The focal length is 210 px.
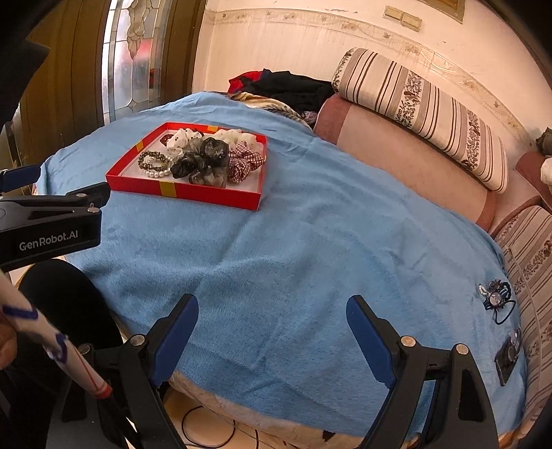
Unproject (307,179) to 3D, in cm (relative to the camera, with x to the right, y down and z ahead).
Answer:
(7.1, -11.9, 40.9)

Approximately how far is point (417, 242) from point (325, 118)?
0.54 metres

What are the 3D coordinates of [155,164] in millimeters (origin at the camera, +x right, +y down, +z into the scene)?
(-215, -136, 331)

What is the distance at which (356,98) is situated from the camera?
54.4 centimetres

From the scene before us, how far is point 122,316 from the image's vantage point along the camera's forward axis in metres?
0.18

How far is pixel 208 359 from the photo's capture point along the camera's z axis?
16.6cm

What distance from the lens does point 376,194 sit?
1.444ft

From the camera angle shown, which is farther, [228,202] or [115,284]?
[228,202]

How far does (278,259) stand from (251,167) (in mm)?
185

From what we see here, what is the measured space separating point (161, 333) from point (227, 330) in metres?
0.12

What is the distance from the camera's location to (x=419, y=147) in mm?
536

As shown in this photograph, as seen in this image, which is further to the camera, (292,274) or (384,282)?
(384,282)

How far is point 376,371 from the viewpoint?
0.225ft

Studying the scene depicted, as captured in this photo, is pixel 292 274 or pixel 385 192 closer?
pixel 292 274

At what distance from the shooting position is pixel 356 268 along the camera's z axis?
0.917ft

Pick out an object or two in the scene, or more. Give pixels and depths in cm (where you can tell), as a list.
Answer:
- grey-black scrunchie (204, 162): 28.9 cm
- dark flat clip (508, 356)
- jewelled hair tie (496, 299)
- blue blanket (311, 242): 29.6 cm
- shallow red tray (207, 195): 29.1 cm

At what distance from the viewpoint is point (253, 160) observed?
13.81 inches

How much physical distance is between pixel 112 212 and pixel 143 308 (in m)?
0.16
